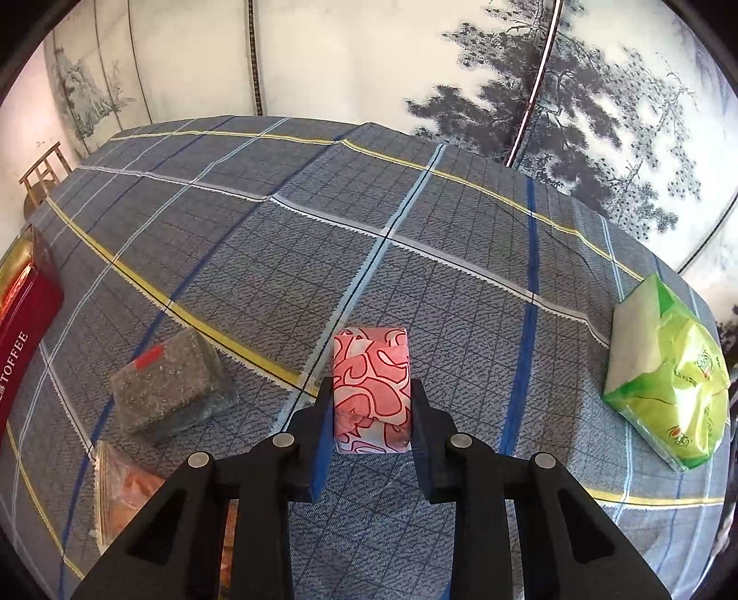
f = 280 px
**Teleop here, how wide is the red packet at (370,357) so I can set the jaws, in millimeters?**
29 mm

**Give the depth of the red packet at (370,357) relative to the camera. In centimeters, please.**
11.2 cm

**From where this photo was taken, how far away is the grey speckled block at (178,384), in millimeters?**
99 mm

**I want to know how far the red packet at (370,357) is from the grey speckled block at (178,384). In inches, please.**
3.3 in

